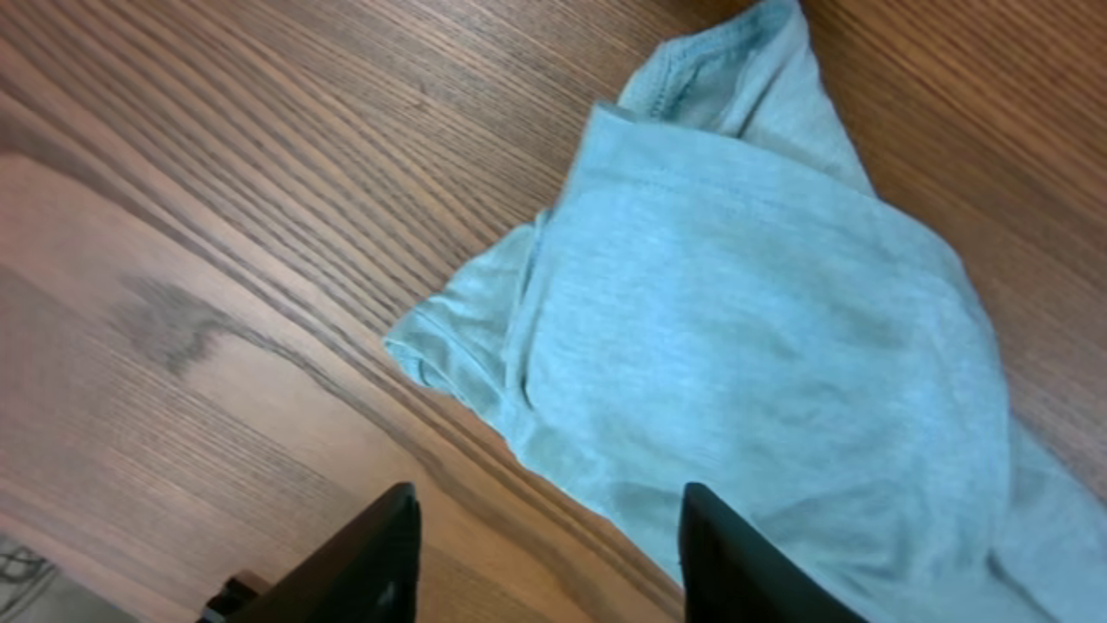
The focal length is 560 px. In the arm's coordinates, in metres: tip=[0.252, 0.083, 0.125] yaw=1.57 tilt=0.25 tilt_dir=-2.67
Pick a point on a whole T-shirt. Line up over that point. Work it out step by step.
Whole T-shirt: at (716, 331)
Going straight down, the gripper lands at: (588, 332)
Offset right in the picture ≈ 0.046 m
Offset up in the picture ≈ 0.002 m
Picture right, in the arm's axes = (cos(yaw), sin(yaw)) = (cos(1.57), sin(1.57)) = (0.001, 1.000)
Picture up, in the arm's axes = (-sin(yaw), cos(yaw)) = (-1.000, 0.001)
Move = offset right · picture right + offset up · picture up = 0.046 · (0.001, 1.000) + 0.002 · (-1.000, 0.001) = (-0.002, 0.046) m
New position = tip + move = (0.252, 0.083) + (-0.002, 0.046) = (0.250, 0.129) m
Distance to move = √((-0.002)² + 0.046²) = 0.046 m
Lined up to begin with (within 0.02 m)? 0.046 ≥ 0.02, so no
